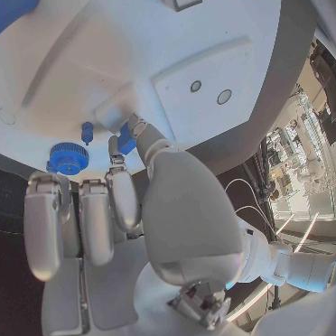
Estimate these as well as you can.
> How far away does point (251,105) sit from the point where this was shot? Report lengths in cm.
About 18.8 cm from the camera.
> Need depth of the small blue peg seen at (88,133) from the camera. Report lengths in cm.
Estimated at 11.6 cm.
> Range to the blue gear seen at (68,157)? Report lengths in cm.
Looks like 13.1 cm.
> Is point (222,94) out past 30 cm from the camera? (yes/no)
No
